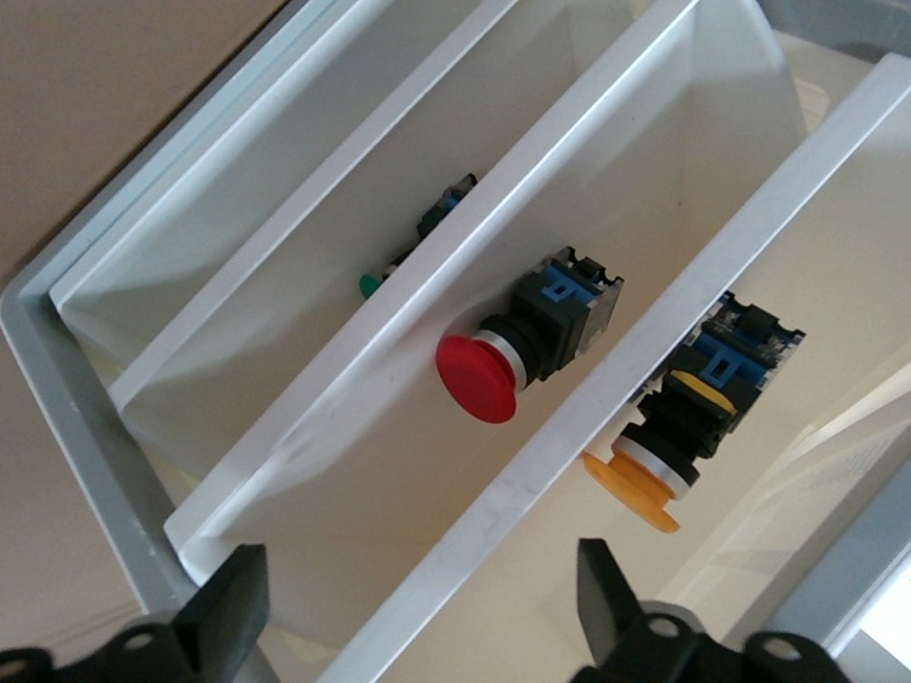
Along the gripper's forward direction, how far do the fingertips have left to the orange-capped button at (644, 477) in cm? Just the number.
2.4
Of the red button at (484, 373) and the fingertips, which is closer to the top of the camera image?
the red button at (484, 373)
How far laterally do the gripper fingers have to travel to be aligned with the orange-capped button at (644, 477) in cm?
7.3 right
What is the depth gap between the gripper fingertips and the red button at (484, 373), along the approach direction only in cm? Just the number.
4.2
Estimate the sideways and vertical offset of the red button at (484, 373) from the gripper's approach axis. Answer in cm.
1.9 right / 4.9 up
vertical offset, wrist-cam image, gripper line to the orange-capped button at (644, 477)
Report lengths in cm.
1.6 up
